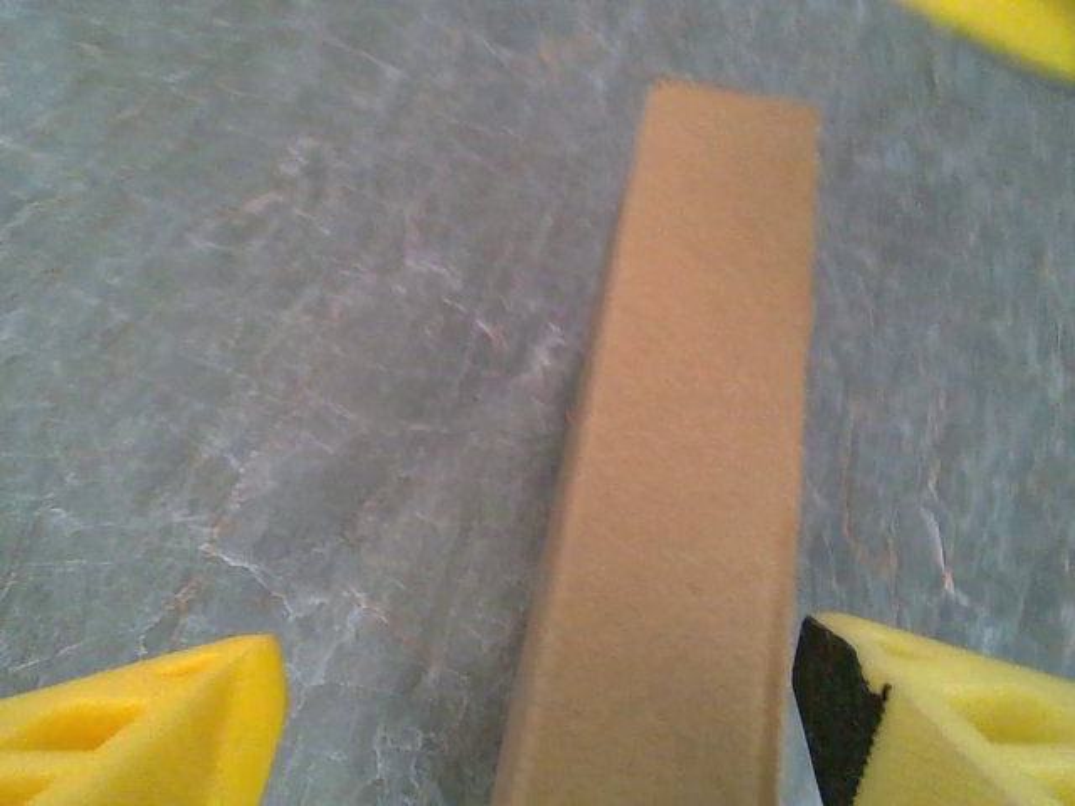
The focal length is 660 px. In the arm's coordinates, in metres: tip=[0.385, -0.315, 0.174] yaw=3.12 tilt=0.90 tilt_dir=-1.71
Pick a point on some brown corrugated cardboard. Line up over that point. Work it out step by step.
Brown corrugated cardboard: pixel (650, 687)
Going straight down, the gripper lands at: (525, 658)
Offset right in the image ≈ 0.021 m
Offset up in the image ≈ -0.005 m
Image right, in the arm's axes = (cos(yaw), sin(yaw)) = (cos(3.12), sin(3.12)) = (-1.000, 0.022)
Image up, in the arm's axes = (-sin(yaw), cos(yaw)) = (-0.022, -1.000)
Move = offset right * image right + offset up * image up = 0.021 * (-1.000, 0.022) + (-0.005) * (-0.022, -1.000) = (-0.021, 0.005) m
Goal = tip + move = (0.385, -0.315) + (-0.021, 0.005) = (0.364, -0.310) m
Length of the move = sqrt((-0.021)^2 + 0.005^2) = 0.022 m
Already lined up (within 0.02 m)? 0.022 >= 0.02, so no
